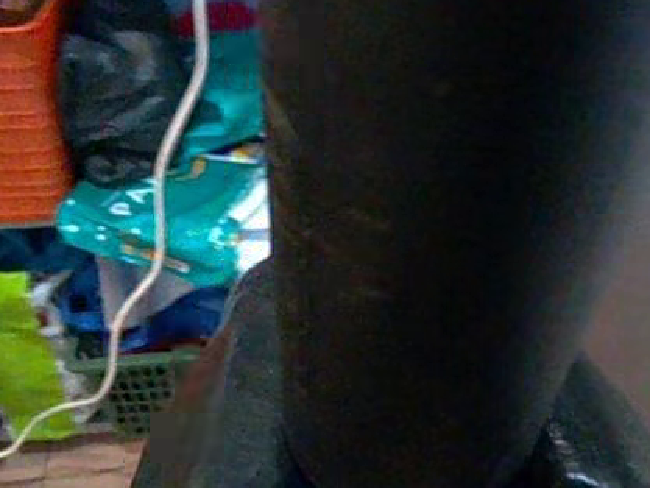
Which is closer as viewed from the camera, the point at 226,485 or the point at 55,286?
the point at 226,485

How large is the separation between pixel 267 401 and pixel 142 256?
58.6 centimetres

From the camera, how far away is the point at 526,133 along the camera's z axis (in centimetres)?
4.6

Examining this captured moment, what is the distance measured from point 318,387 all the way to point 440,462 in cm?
1.3

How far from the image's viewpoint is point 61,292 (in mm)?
777

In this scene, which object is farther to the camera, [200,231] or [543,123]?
[200,231]

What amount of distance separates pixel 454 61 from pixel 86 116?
0.608m

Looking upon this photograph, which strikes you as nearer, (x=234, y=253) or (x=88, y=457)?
(x=234, y=253)

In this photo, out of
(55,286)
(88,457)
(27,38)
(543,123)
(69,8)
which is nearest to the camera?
(543,123)

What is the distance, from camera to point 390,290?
0.054m

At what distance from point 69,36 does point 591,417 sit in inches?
24.11

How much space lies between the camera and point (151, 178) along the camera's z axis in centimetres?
65.6

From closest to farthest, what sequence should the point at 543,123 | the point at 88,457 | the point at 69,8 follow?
the point at 543,123 < the point at 69,8 < the point at 88,457

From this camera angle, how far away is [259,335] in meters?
0.068

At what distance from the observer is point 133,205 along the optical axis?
0.628 m

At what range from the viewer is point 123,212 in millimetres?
621

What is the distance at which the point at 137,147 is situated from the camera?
63.1 cm

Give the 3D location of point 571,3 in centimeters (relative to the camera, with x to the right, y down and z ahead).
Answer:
(1.6, -1.6, 4.0)

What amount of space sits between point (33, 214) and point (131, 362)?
0.835ft

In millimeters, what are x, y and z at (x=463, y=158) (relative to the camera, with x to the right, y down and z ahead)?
(10, -6, 47)

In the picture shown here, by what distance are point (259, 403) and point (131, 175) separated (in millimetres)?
618

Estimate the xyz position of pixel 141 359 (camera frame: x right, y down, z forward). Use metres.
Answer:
(-0.236, 0.148, 0.808)

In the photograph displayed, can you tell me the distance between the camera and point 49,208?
0.633 metres
